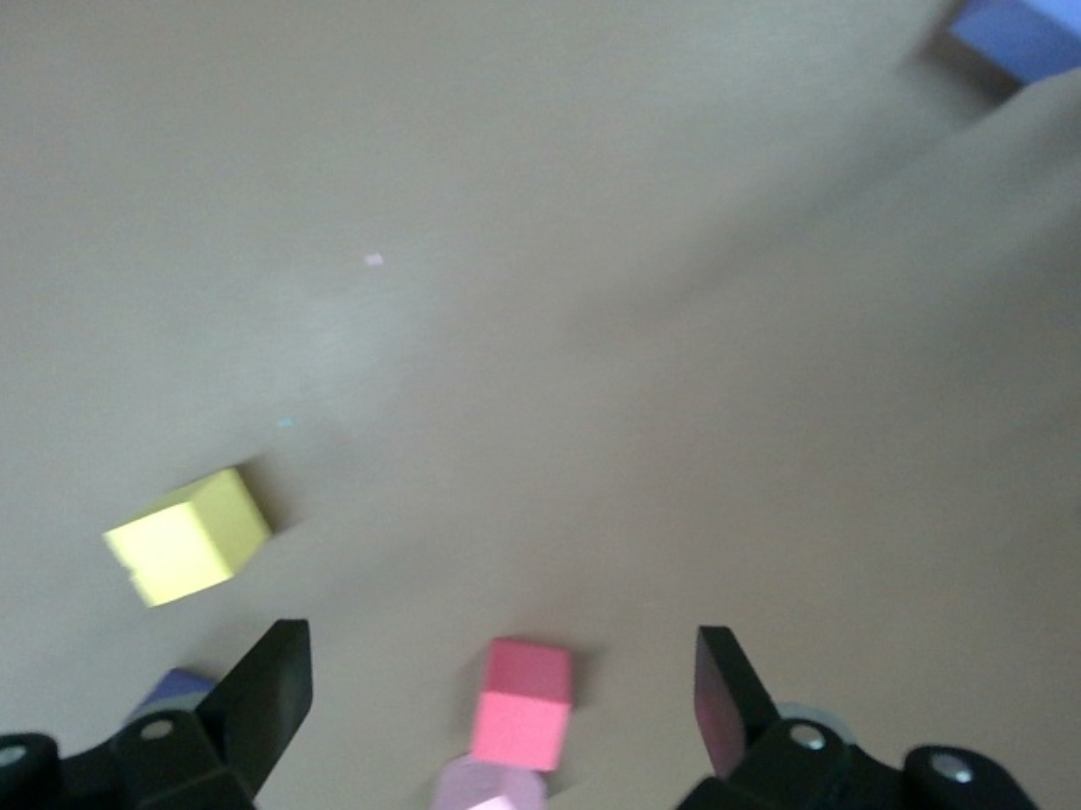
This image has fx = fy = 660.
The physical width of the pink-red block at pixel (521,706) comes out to 6 cm.
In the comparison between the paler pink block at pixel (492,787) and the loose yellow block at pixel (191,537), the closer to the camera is the loose yellow block.
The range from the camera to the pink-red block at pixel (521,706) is 45 cm.
